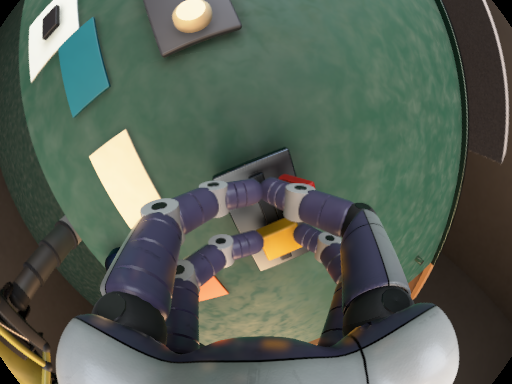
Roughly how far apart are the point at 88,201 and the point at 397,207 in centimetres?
60.3

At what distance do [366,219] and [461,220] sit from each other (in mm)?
3267

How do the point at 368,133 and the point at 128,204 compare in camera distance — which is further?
the point at 368,133

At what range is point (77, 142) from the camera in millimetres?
171

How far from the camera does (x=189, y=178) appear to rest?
228 mm

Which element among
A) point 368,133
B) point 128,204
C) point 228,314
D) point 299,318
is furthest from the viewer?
point 299,318

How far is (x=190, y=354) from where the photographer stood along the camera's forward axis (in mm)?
32

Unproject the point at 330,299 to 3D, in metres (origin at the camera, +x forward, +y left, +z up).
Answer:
(0.421, -0.207, -0.299)

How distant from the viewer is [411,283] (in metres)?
0.82

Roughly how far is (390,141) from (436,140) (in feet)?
0.69

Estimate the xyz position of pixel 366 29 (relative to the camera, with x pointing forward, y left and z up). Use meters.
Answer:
(0.173, -0.179, 0.263)

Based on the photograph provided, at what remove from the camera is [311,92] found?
210mm

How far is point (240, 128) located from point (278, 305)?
15.48 inches

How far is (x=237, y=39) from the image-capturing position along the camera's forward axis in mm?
168

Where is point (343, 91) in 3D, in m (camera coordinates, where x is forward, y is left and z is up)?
(0.214, -0.125, 0.144)

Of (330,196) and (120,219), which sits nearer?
(330,196)

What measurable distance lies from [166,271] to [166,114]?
19.1cm

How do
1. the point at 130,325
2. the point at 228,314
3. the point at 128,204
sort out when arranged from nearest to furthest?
the point at 130,325 → the point at 128,204 → the point at 228,314

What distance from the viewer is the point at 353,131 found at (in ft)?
0.79

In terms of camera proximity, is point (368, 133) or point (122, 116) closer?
point (122, 116)

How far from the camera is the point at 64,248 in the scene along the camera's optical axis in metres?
0.49

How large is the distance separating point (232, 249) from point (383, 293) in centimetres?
14.6

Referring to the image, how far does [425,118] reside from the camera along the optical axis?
0.25m
